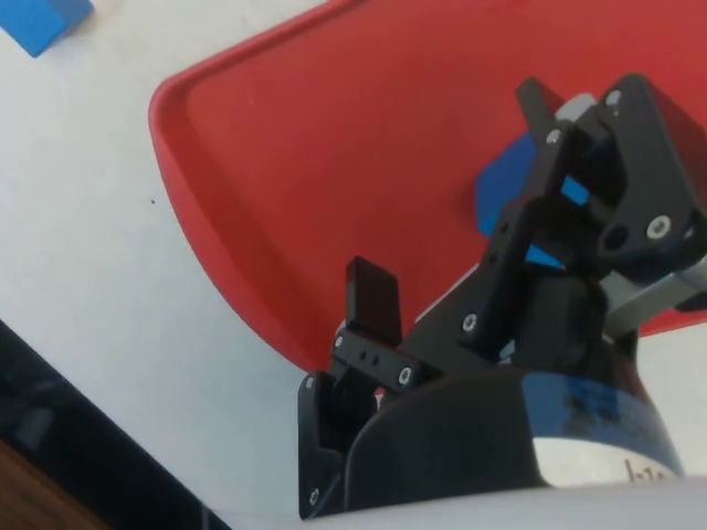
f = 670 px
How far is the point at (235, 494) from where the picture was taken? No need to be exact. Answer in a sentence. In this image, the depth of the point at (235, 494) is roughly 62 centimeters.
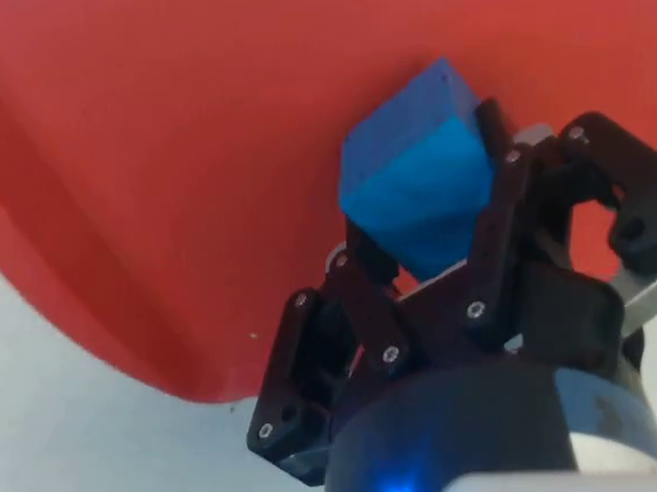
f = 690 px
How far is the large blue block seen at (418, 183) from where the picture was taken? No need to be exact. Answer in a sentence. In this image, the depth of the large blue block seen at (418, 183) is roughly 23 centimeters.
